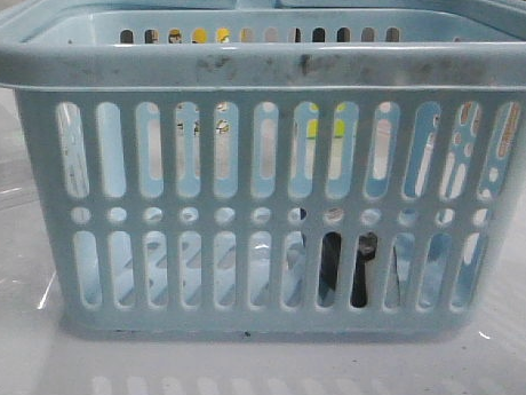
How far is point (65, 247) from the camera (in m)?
0.312
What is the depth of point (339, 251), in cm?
30.5
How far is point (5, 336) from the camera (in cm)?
34.7
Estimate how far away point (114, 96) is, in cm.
26.7
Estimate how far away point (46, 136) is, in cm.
28.0
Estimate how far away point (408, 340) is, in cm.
34.0
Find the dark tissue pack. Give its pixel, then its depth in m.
(358, 298), 0.326 m
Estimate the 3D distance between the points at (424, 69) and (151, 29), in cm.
25.7
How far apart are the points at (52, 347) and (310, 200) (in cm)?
17.8
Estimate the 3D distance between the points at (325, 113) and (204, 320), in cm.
14.1
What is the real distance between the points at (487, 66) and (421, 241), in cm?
10.4
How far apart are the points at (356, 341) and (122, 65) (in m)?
0.217
